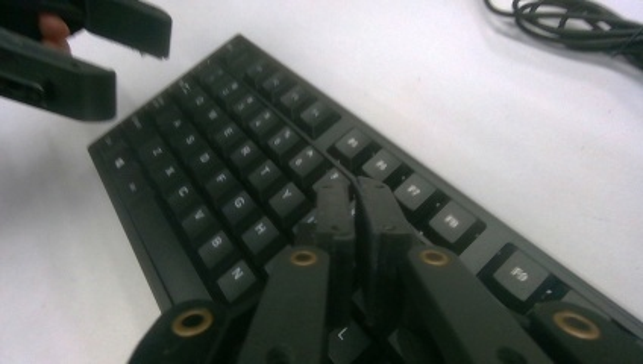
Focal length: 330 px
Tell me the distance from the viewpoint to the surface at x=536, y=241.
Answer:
13.8 centimeters.
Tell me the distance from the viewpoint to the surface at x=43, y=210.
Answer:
21.2 centimeters.
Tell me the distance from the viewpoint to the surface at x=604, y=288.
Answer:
12.4 centimeters.
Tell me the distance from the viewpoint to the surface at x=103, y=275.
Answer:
17.7 centimeters.
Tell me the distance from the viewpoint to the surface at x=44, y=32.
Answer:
16.6 centimeters.
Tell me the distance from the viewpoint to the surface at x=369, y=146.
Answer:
15.4 centimeters.
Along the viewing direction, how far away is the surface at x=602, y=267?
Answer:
12.8 centimeters.
